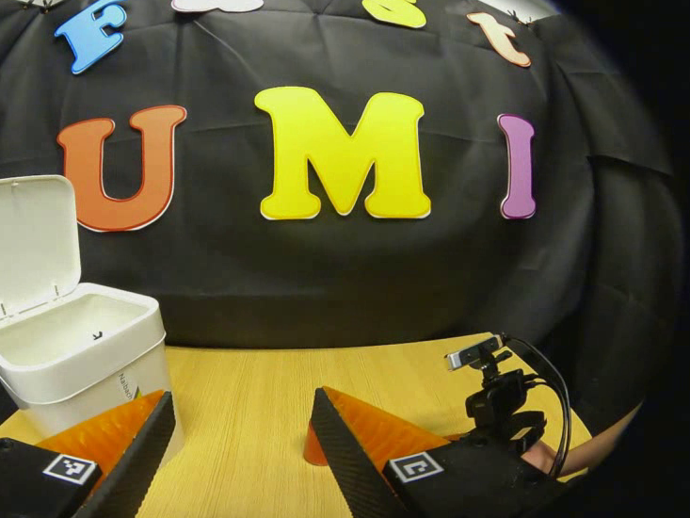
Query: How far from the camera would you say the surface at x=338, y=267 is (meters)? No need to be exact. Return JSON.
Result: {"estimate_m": 0.58}
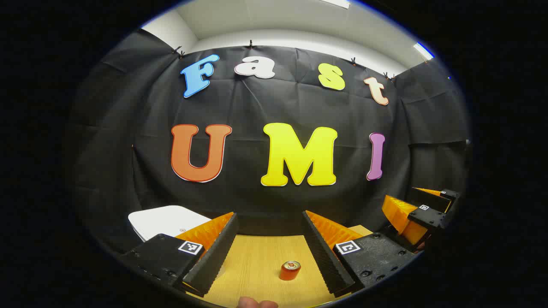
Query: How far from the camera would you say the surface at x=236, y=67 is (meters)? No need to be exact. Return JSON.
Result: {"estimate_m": 0.60}
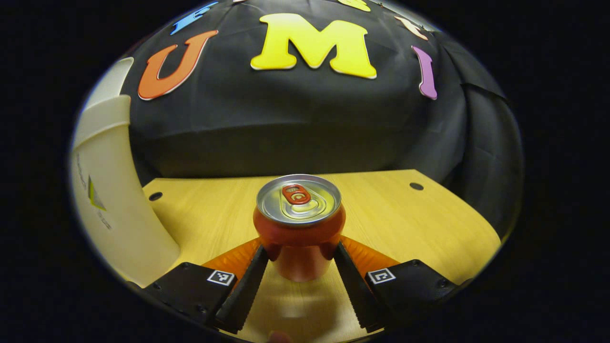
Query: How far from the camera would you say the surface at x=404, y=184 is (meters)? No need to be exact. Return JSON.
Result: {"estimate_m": 0.40}
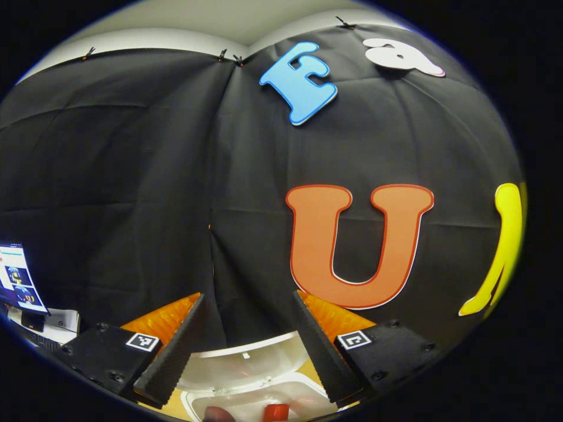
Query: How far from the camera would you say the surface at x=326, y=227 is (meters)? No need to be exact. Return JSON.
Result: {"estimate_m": 0.37}
